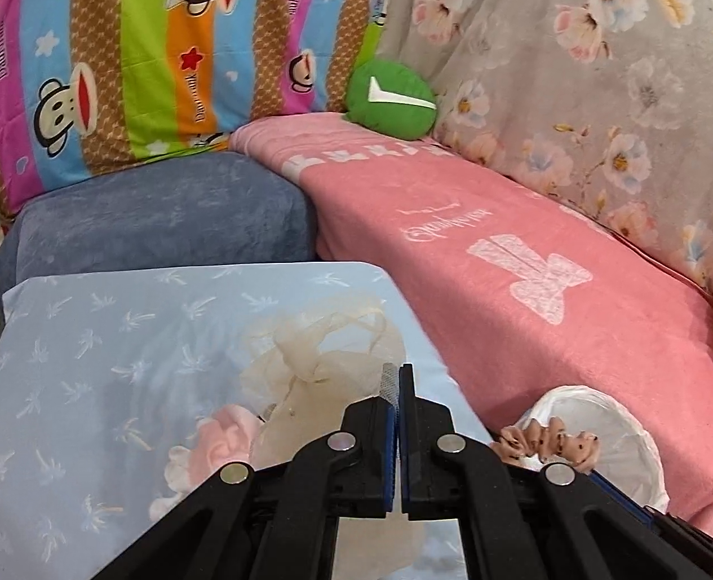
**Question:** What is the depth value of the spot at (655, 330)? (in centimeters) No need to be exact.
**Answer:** Looks like 51 cm.

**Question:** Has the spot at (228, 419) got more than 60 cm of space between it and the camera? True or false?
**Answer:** false

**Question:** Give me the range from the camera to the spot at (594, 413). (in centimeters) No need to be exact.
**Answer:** Depth: 41 cm.

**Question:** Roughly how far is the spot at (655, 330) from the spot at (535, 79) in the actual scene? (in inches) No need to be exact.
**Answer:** Roughly 32 in in a straight line.

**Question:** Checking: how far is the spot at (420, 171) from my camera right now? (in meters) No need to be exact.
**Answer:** Close to 0.89 m.

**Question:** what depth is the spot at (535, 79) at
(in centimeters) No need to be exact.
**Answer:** Roughly 83 cm.

